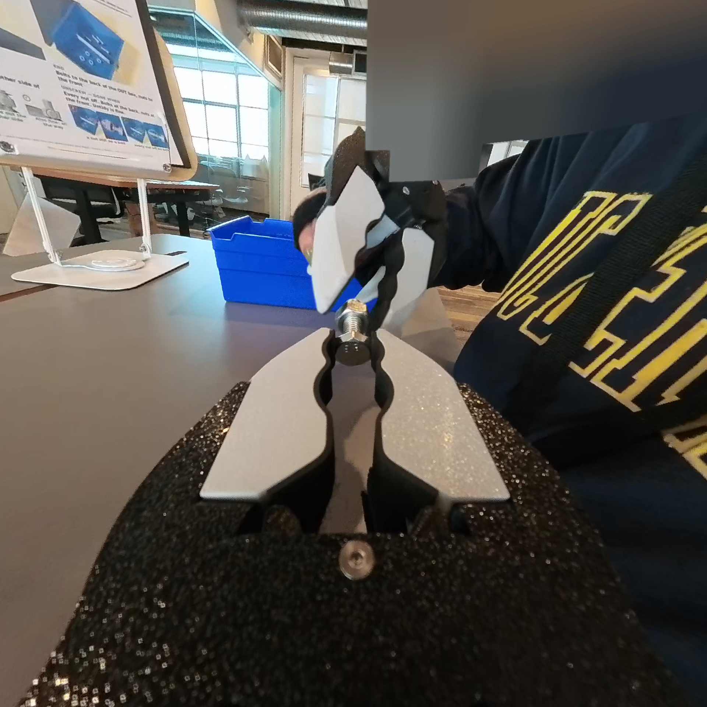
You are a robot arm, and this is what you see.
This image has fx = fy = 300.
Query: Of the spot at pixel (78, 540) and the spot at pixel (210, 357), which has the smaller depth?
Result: It looks like the spot at pixel (78, 540) is nearer.
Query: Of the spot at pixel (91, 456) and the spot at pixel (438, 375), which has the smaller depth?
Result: It looks like the spot at pixel (438, 375) is nearer.
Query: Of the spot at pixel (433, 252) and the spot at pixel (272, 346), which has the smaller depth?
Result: It looks like the spot at pixel (433, 252) is nearer.
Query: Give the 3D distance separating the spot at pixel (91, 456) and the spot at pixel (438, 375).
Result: Estimated: 230 millimeters.
